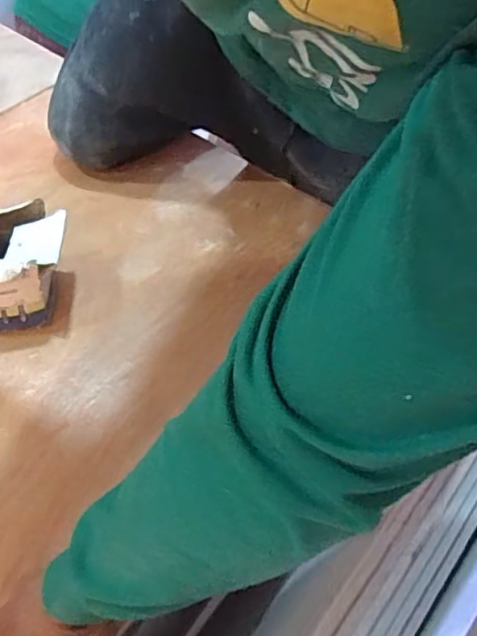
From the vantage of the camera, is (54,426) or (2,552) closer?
(2,552)

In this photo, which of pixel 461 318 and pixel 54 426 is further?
pixel 54 426

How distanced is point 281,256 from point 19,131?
417 mm

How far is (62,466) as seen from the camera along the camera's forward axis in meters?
0.531

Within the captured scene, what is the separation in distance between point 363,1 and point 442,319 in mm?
106

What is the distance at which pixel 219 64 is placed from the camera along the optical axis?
2.123 feet

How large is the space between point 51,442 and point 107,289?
0.195 m

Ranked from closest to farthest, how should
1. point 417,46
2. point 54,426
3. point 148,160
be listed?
1. point 417,46
2. point 54,426
3. point 148,160

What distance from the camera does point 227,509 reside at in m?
0.283

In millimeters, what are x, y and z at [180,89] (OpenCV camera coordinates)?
(-67, -257, 661)

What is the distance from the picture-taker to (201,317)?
663 mm

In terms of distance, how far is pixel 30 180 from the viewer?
764 mm

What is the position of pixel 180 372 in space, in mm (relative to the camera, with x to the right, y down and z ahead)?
(-64, 58, 616)

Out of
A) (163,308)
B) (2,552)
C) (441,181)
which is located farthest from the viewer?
(163,308)

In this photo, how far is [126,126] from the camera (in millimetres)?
674

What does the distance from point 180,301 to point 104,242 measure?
0.410ft

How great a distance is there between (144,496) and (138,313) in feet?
1.112

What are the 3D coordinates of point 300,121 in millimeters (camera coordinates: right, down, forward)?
(64, -210, 644)

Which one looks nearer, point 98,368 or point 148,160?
point 98,368

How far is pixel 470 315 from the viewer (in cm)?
18.5

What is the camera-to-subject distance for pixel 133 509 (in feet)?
1.120

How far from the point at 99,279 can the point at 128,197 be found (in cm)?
14.3

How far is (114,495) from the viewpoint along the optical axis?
368 millimetres
